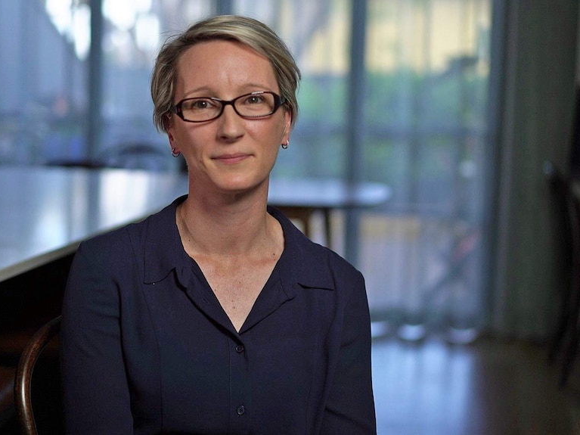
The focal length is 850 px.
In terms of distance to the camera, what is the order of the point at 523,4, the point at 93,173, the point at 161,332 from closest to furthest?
the point at 161,332
the point at 93,173
the point at 523,4

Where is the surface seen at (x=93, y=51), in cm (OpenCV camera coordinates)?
(-113, -95, 485)

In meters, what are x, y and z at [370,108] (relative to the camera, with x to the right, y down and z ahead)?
(0.44, -0.60, 4.67)

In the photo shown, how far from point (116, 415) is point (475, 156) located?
3.65 metres

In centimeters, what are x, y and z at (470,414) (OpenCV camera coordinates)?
(73, 80, 345)

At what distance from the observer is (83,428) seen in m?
1.23

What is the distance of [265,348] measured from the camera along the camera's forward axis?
4.33ft

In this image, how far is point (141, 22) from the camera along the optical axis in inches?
189

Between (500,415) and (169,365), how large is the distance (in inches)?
95.9

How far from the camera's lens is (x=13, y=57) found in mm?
4907

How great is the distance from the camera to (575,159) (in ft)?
13.7

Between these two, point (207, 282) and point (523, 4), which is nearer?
point (207, 282)

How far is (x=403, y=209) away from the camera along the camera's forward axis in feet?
15.4

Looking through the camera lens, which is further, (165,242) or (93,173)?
(93,173)

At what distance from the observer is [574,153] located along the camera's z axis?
419cm

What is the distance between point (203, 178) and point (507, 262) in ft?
11.6

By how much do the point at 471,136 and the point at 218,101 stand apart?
11.5 feet

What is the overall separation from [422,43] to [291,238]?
3.35m

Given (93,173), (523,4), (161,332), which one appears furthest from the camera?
(523,4)

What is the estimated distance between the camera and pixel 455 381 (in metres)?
3.90

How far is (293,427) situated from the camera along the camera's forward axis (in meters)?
1.33

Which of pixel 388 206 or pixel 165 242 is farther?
pixel 388 206

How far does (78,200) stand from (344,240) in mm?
2341
